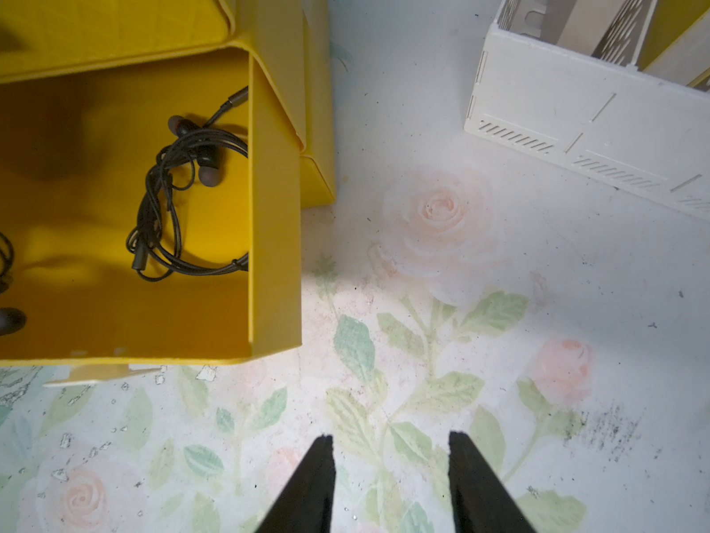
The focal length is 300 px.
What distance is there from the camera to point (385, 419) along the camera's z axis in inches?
8.98

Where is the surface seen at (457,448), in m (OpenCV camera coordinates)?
(0.030, 0.049, 0.082)

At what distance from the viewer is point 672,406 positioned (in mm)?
194

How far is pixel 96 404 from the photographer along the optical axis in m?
0.27

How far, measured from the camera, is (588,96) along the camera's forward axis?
0.18 metres

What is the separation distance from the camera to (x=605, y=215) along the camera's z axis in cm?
22.8

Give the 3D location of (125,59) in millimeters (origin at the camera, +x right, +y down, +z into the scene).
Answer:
(-89, -75, 129)

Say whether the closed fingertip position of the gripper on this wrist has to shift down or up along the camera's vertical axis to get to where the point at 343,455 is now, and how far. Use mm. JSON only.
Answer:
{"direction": "down", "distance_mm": 83}

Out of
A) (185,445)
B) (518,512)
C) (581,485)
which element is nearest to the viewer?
(518,512)

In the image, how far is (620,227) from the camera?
8.82 inches

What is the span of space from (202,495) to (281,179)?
9.47 inches

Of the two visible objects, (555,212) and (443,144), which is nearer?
(555,212)

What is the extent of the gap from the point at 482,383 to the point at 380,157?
197mm

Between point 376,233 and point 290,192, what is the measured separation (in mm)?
106

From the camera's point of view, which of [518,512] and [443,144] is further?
[443,144]

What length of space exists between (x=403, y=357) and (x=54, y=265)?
232 millimetres

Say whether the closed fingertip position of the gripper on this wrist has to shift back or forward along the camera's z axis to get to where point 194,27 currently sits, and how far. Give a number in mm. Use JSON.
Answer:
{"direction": "forward", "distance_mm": 23}

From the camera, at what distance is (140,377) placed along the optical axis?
0.891 feet

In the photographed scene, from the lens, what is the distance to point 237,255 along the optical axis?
0.19 m

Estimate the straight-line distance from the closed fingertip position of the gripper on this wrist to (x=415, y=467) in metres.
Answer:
0.16

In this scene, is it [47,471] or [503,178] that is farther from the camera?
[47,471]

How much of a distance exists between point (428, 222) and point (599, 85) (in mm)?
135

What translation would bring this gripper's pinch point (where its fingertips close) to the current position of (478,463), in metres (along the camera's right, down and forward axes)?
(0.023, -0.005, -0.019)

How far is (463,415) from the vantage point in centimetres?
21.9

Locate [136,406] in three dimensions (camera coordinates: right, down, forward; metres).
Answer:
(-0.182, 0.110, 0.267)

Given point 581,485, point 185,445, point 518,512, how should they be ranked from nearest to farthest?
1. point 518,512
2. point 581,485
3. point 185,445

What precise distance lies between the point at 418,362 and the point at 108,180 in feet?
0.78
